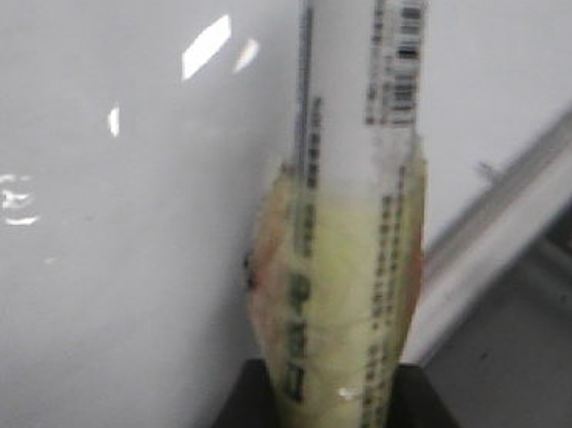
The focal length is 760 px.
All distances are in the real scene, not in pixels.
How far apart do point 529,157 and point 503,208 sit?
0.015 metres

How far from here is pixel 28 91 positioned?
139mm

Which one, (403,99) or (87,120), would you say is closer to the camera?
(403,99)

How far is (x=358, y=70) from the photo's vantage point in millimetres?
96

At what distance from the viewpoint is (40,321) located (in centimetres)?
14.7

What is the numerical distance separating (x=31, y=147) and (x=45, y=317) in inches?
1.27

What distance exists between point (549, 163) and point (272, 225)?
0.098 metres

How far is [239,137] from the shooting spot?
15.7 cm

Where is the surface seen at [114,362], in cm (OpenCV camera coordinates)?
(-3.4, 2.9, 15.4)

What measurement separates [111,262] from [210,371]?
0.107ft

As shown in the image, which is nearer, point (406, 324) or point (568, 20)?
point (406, 324)

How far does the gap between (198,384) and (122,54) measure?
0.069m

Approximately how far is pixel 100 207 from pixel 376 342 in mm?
65

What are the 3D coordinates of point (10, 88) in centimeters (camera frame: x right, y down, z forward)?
(-4.8, -2.2, 13.7)

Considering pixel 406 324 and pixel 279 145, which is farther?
pixel 279 145

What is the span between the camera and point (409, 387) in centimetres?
10.3

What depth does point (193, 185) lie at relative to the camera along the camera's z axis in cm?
15.4

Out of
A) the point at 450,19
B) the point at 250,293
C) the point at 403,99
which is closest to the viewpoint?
the point at 403,99

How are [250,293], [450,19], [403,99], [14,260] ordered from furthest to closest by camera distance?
1. [450,19]
2. [14,260]
3. [250,293]
4. [403,99]

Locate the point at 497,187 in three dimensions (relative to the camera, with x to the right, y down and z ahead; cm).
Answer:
(5.1, -0.7, 18.3)

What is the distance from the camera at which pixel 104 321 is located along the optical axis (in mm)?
152

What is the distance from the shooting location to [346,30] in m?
0.093

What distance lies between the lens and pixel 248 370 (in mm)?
110
